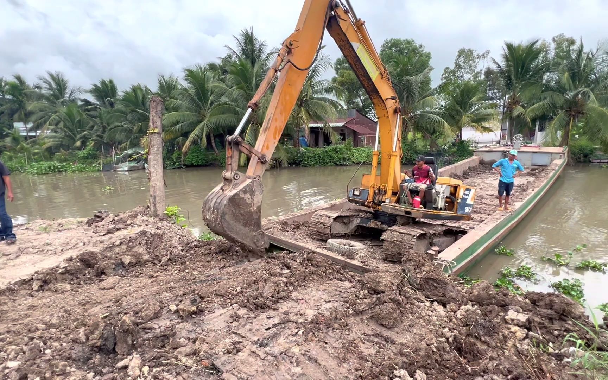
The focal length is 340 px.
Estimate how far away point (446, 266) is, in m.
4.207
